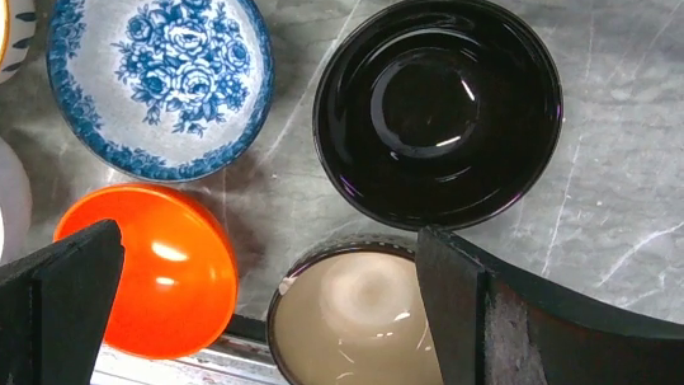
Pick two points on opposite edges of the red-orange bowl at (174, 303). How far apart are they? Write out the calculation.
Real size ≈ 11.0 cm
Opposite edges: (115, 186), (196, 350)
Apparent size = sqrt((196 - 115)^2 + (350 - 186)^2) = 183 px
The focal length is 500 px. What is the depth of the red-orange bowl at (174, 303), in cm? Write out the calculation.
Depth = focal length * real size / apparent size = 500 * 11.0 / 183 = 30.1 cm
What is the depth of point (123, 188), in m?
0.271
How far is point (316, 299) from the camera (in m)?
0.319
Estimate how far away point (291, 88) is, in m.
0.298
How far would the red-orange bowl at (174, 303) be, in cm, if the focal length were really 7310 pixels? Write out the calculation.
Depth = focal length * real size / apparent size = 7310 * 11.0 / 183 = 439.4 cm
